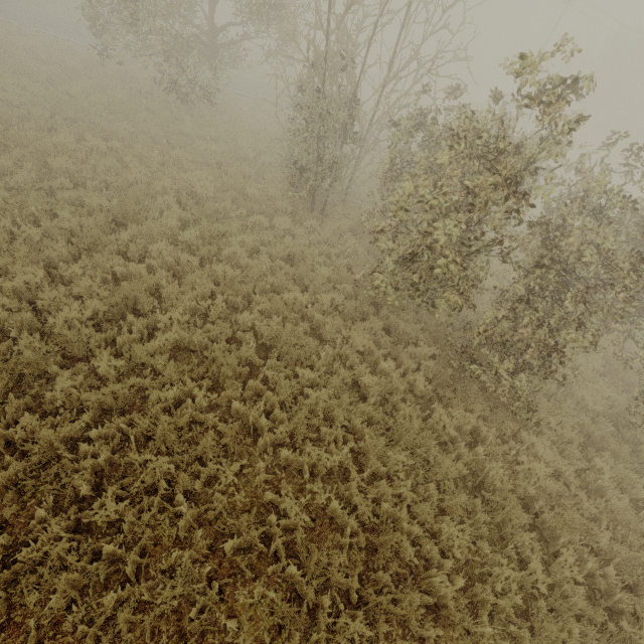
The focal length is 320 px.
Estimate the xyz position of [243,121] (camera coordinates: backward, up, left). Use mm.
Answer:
(-16609, 10355, 4074)

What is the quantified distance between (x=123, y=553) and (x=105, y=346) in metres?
3.22

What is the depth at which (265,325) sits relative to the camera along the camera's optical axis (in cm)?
662

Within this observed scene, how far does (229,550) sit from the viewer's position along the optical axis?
3.85 m

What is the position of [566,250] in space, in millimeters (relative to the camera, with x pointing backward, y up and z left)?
(-5270, 1177, -3993)

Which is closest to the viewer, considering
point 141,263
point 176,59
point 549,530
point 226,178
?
point 549,530

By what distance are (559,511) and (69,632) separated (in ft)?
22.0

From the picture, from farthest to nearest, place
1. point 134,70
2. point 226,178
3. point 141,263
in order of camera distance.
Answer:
point 134,70
point 226,178
point 141,263

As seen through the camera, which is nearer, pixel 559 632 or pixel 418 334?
pixel 559 632

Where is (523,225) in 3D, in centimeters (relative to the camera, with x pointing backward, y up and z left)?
(-1529, 456, -958)

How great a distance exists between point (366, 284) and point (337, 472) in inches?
200

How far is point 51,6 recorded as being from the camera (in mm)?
27031

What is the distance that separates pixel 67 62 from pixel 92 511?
71.9ft

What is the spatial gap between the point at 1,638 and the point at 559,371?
34.1 feet

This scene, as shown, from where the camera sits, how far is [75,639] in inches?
126

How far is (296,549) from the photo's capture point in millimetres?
4211

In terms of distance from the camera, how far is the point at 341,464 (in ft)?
17.1

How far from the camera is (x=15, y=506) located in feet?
12.3

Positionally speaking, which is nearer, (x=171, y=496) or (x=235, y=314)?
(x=171, y=496)

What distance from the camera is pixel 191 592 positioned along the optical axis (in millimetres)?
3537

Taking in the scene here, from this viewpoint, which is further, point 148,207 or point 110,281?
point 148,207

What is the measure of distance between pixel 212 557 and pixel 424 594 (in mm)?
2609

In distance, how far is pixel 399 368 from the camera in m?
7.07
